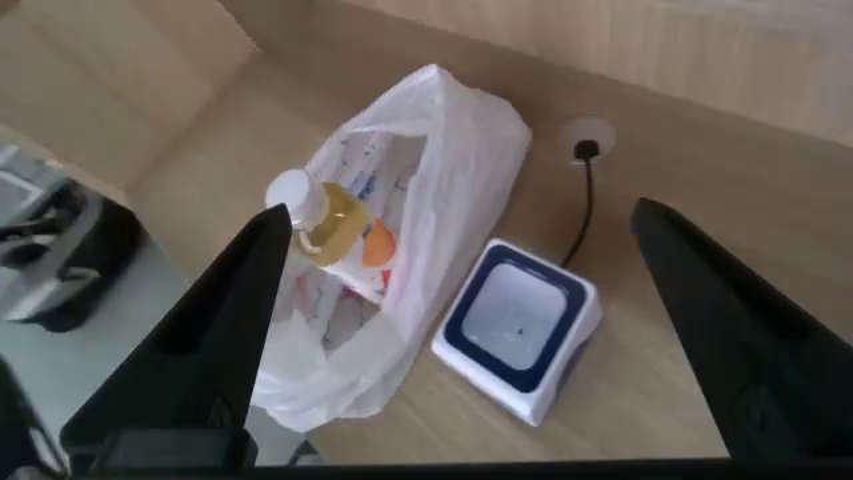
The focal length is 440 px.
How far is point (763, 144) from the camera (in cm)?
37.8
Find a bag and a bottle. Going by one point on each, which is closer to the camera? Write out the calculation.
Bag: at (451, 138), depth: about 38.3 cm
Bottle: at (344, 240), depth: about 33.8 cm
Compare the depths: 33.8 < 38.3
Closer: bottle
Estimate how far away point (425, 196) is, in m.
0.368
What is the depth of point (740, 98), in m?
0.360
